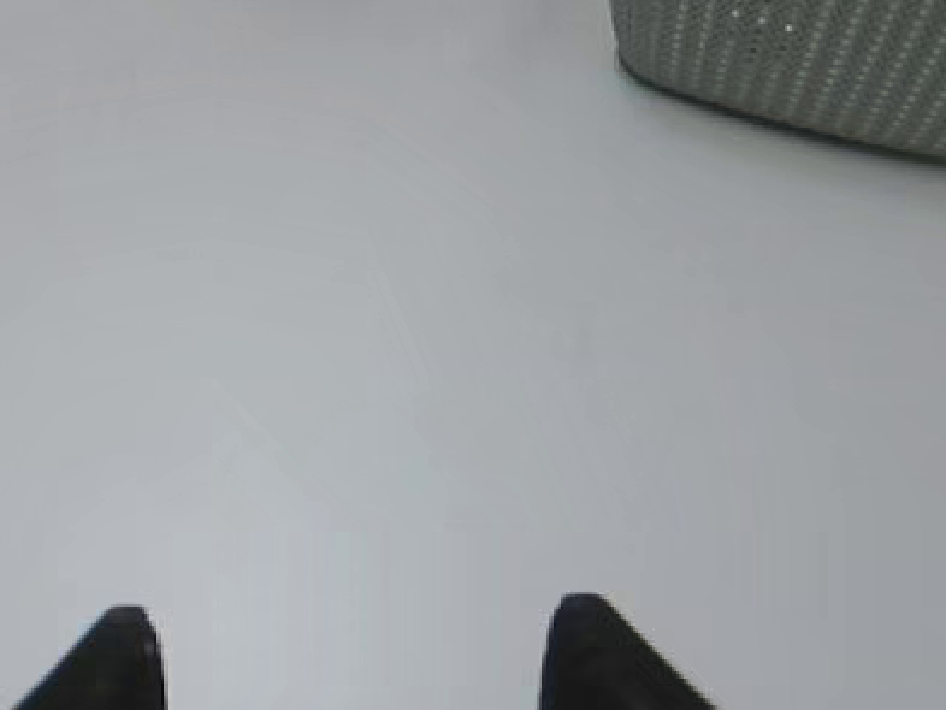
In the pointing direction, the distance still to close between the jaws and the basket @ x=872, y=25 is 35.3 centimeters.
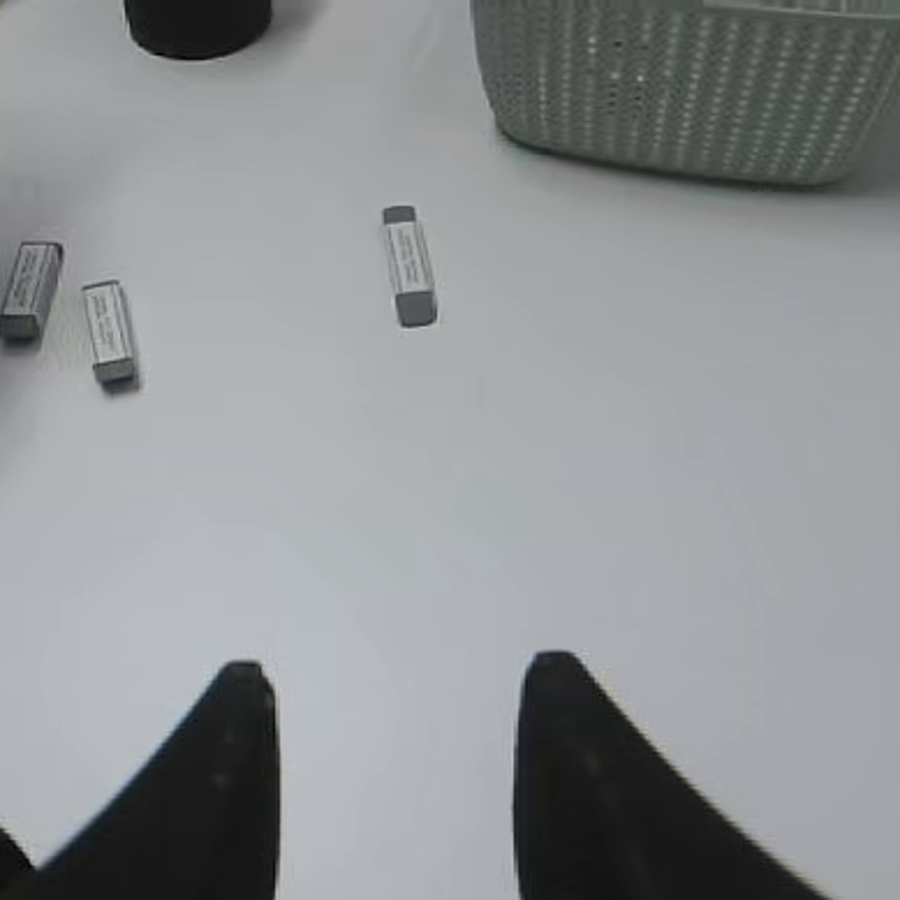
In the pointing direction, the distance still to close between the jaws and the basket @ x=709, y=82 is 37.9 centimeters.
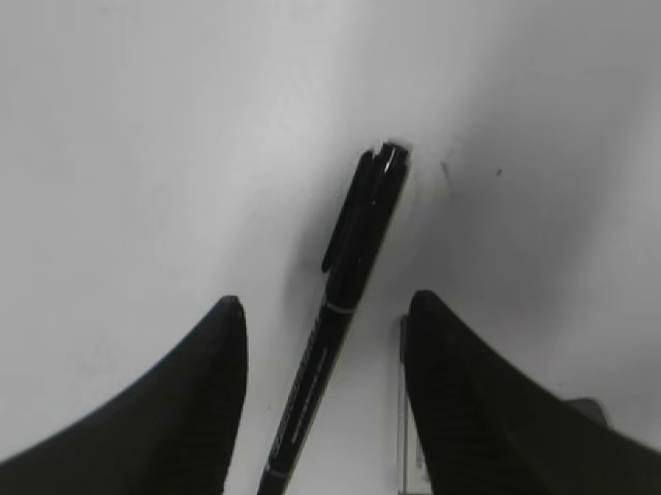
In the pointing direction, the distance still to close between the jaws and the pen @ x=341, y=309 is 1.6 centimeters.
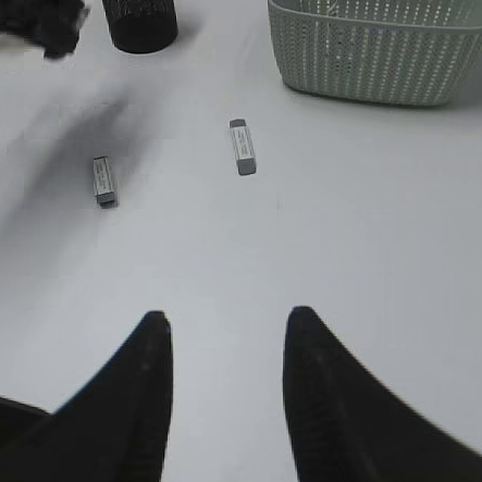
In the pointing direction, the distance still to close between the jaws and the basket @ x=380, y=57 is 37.3 centimeters.
